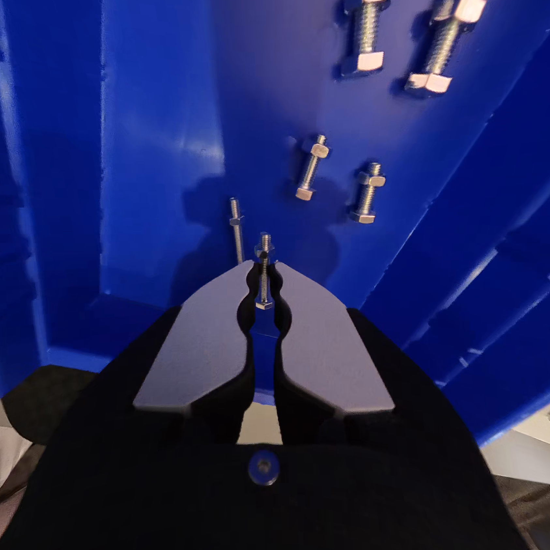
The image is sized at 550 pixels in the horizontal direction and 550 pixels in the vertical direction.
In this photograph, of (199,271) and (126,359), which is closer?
(126,359)

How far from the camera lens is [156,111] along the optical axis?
12.8 centimetres

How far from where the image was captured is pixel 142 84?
0.404 feet

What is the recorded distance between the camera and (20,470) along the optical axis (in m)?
0.419

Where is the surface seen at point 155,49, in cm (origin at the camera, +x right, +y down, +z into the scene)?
(-5.3, -9.8, 11.7)

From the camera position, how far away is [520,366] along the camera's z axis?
0.336 feet

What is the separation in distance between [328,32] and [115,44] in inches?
3.65

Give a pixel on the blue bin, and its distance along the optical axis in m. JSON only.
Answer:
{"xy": [156, 141], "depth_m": 0.135}

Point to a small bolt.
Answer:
[264,287]

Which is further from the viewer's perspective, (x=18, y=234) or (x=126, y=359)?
(x=18, y=234)

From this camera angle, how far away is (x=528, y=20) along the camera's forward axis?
121 millimetres

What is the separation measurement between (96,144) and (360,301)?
185mm

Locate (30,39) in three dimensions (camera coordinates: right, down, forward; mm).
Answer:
(-80, -76, 85)

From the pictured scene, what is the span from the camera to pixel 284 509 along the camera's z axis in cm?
4.2

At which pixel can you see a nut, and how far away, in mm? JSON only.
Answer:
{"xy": [264, 251], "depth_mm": 132}

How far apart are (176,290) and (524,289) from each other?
0.600ft

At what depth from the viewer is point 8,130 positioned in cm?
8.7

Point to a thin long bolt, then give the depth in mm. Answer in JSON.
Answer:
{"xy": [237, 232], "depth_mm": 152}

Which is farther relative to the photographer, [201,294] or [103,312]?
[103,312]

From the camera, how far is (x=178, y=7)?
11.1 cm

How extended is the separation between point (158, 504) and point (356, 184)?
0.155 metres
